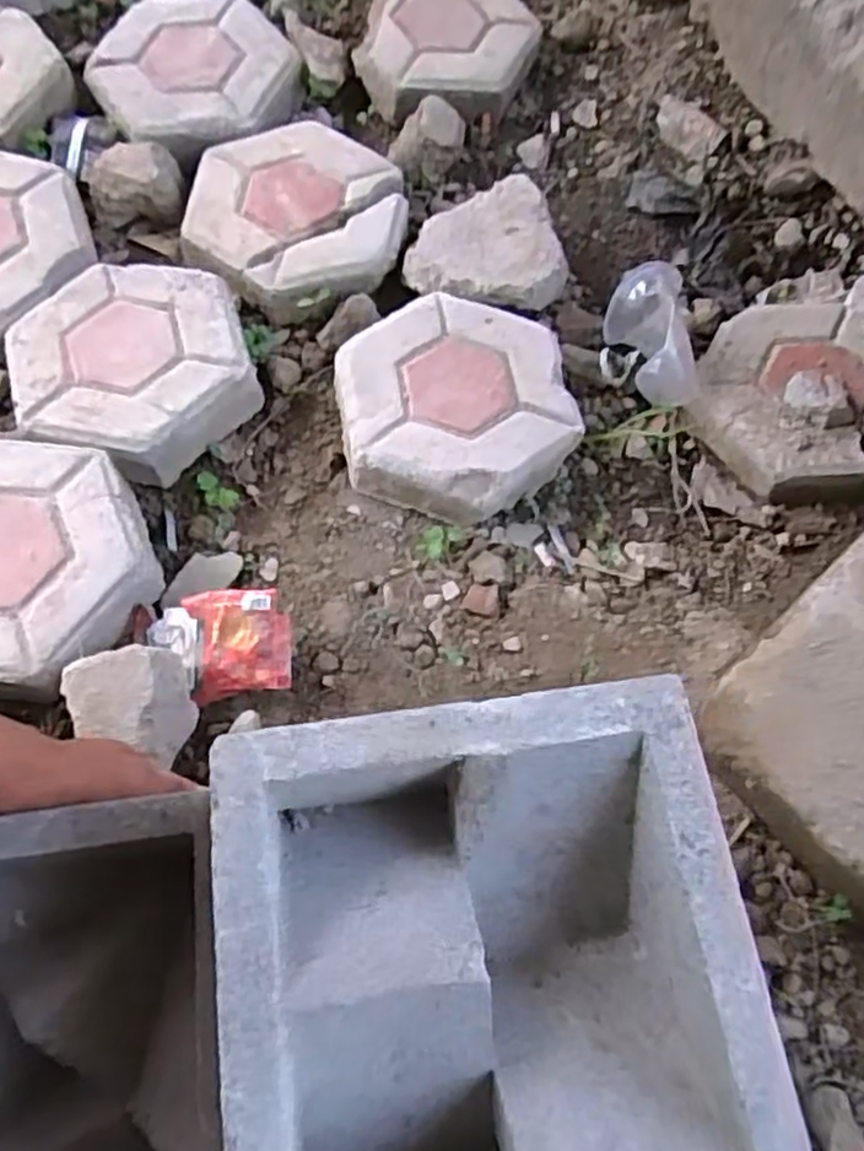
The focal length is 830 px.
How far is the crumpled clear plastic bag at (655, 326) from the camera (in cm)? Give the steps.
Edge pixels: (646, 262), (668, 408)
Actual size ≈ 13.6 cm
Size in pixels = √((668 − 646)² + (408 − 262)²) = 148 px
Distance = focal length × actual size / size in pixels = 830 × 13.6 / 148 = 76.3 cm
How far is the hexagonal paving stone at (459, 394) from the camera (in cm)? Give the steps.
Edge pixels: (337, 409), (579, 409)
Actual size ≈ 21.5 cm
Size in pixels = 579 − 337 = 242 px
Distance = focal length × actual size / size in pixels = 830 × 21.5 / 242 = 73.7 cm
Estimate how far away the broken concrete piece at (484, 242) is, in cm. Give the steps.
Edge pixels: (402, 262), (567, 262)
Actual size ≈ 16.0 cm
Size in pixels = 567 − 402 = 165 px
Distance = focal length × actual size / size in pixels = 830 × 16.0 / 165 = 80.5 cm
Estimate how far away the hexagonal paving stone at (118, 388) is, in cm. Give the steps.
Edge pixels: (9, 387), (261, 387)
Actual size ≈ 22.4 cm
Size in pixels = 261 − 9 = 252 px
Distance = focal length × actual size / size in pixels = 830 × 22.4 / 252 = 73.8 cm
